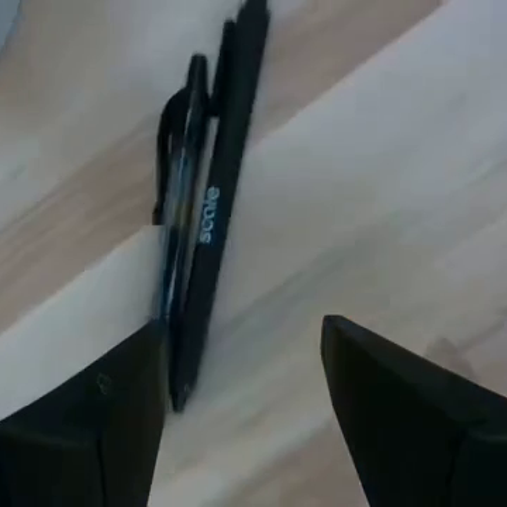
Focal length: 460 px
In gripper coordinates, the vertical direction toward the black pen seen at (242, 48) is up.
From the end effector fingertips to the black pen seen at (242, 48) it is 0.092 metres.
